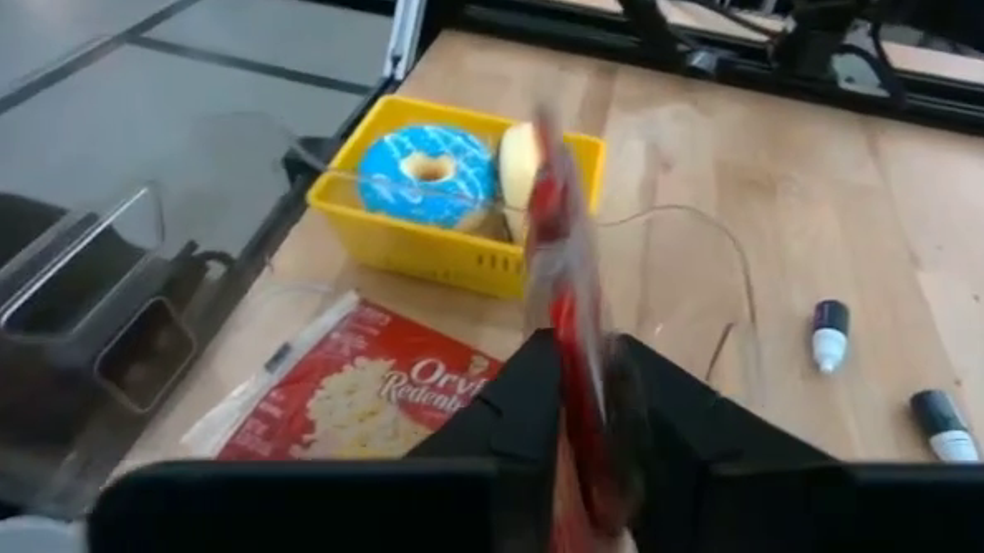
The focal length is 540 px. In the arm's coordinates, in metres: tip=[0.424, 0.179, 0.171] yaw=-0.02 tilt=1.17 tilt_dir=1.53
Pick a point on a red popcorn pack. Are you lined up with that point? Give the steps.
Red popcorn pack: at (366, 389)
Spot straight below the gripper: (577, 347)
Error right in the picture: about -0.073 m
Error up in the picture: about 0.061 m (measured parallel to the ground, though from here the point appears below the landing spot)
Picture right, in the arm's axes = (cos(yaw), sin(yaw)) = (cos(-0.02), sin(-0.02)) = (1.000, -0.020)
Picture up, in the arm's axes = (-sin(yaw), cos(yaw)) = (0.020, 1.000)
Move = error right * picture right + error up * picture up = -0.073 * (1.000, -0.020) + 0.061 * (0.020, 1.000) = (-0.072, 0.062) m
Target = tip + move = (0.424, 0.179) + (-0.072, 0.062) = (0.352, 0.241) m
Distance to move = sqrt((-0.072)^2 + 0.062^2) = 0.095 m
Lined up (within 0.02 m)? 0.095 >= 0.02, so no
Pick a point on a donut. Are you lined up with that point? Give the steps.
Donut: at (426, 169)
Spot straight below the gripper: (577, 347)
Error right in the picture: about -0.063 m
Error up in the picture: about 0.185 m
Picture right, in the arm's axes = (cos(yaw), sin(yaw)) = (cos(-0.02), sin(-0.02)) = (1.000, -0.020)
Picture up, in the arm's axes = (-sin(yaw), cos(yaw)) = (0.020, 1.000)
Move = error right * picture right + error up * picture up = -0.063 * (1.000, -0.020) + 0.185 * (0.020, 1.000) = (-0.059, 0.186) m
Target = tip + move = (0.424, 0.179) + (-0.059, 0.186) = (0.365, 0.365) m
Distance to move = sqrt((-0.059)^2 + 0.186^2) = 0.195 m
Lined up (within 0.02 m)? 0.195 >= 0.02, so no
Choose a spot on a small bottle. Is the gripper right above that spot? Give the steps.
Small bottle: at (830, 310)
Spot straight below the gripper: (577, 347)
Error right in the picture: about 0.181 m
Error up in the picture: about 0.144 m
Picture right, in the arm's axes = (cos(yaw), sin(yaw)) = (cos(-0.02), sin(-0.02)) = (1.000, -0.020)
Picture up, in the arm's axes = (-sin(yaw), cos(yaw)) = (0.020, 1.000)
Move = error right * picture right + error up * picture up = 0.181 * (1.000, -0.020) + 0.144 * (0.020, 1.000) = (0.184, 0.140) m
Target = tip + move = (0.424, 0.179) + (0.184, 0.140) = (0.608, 0.319) m
Distance to move = sqrt(0.184^2 + 0.140^2) = 0.231 m
Lined up (within 0.02 m)? 0.231 >= 0.02, so no
